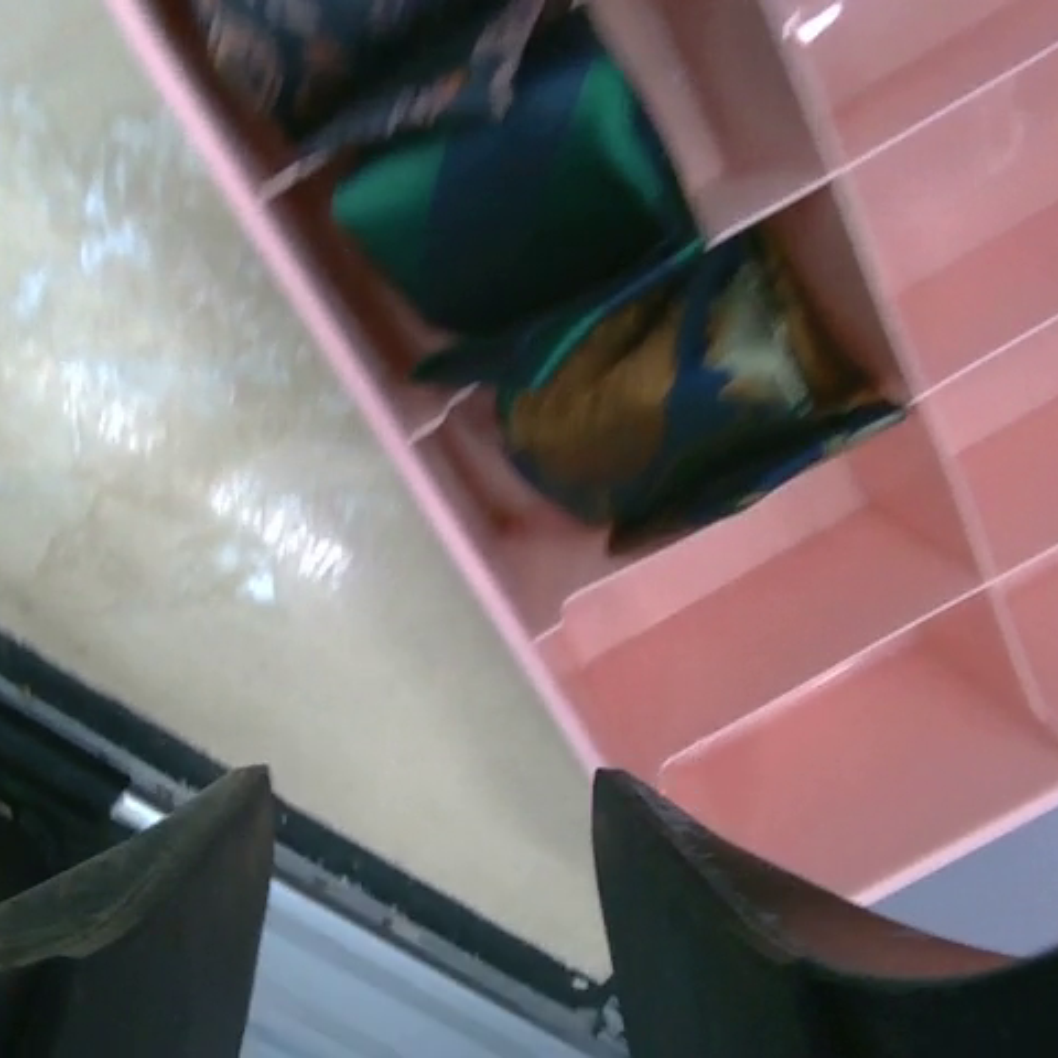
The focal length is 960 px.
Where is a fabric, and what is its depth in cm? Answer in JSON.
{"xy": [503, 210], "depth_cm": 18.9}
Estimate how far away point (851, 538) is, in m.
0.301
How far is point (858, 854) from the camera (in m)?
0.275
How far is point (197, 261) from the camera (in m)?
0.269
